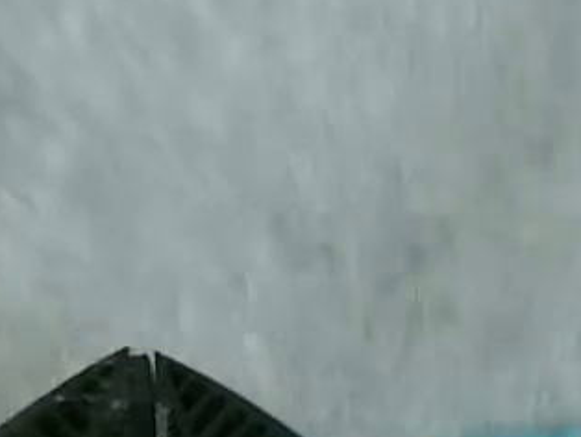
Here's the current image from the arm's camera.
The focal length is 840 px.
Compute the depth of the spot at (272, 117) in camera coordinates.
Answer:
24.1 cm
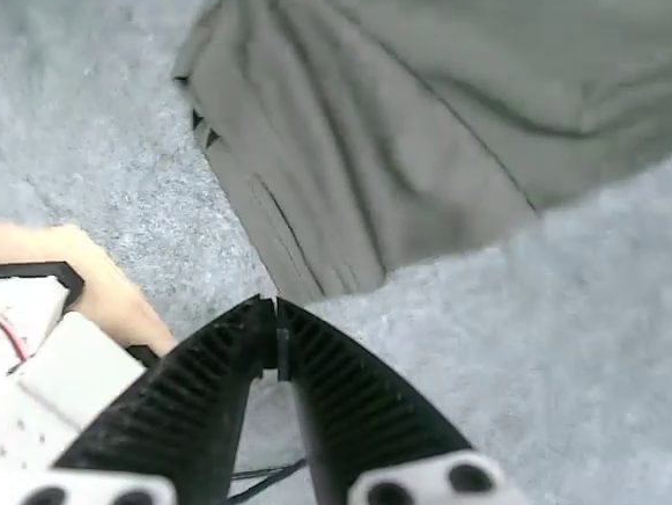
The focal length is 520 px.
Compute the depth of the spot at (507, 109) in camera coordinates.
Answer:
19.2 cm
